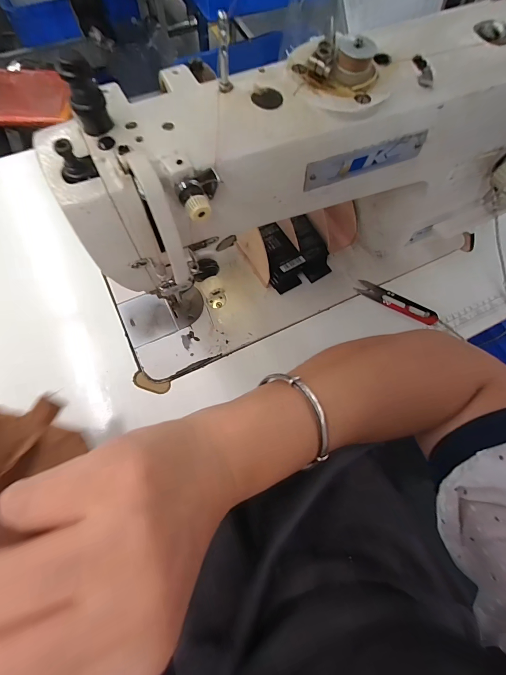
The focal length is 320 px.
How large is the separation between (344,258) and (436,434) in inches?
10.49

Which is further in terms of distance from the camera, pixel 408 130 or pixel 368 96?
pixel 408 130

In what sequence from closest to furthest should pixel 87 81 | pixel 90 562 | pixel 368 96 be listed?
1. pixel 90 562
2. pixel 87 81
3. pixel 368 96

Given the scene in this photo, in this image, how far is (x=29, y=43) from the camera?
1251mm

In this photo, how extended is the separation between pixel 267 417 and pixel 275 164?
6.69 inches

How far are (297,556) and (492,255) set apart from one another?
471 mm

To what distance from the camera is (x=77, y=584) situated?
9.8 centimetres

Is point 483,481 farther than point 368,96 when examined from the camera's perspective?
No

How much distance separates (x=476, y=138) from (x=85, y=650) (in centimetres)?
41.4

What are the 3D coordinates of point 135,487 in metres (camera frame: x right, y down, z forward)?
(-0.041, 0.053, 0.113)

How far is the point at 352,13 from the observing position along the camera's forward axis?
455mm

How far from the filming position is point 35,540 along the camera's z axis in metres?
0.11

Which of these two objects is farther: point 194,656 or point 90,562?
point 194,656

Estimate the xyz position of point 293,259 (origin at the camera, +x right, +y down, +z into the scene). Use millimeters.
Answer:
(49, -96, 392)

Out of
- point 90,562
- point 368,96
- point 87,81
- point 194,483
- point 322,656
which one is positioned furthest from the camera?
point 322,656

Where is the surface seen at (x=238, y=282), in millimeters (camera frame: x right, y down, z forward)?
(-19, -72, 422)

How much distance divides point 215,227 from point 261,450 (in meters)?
0.17

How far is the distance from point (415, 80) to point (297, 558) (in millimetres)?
536

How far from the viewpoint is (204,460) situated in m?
0.15

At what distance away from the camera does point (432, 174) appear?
30.7cm

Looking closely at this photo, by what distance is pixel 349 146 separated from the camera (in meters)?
0.23

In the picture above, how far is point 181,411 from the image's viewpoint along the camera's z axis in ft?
1.18

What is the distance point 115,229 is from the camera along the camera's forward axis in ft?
0.71
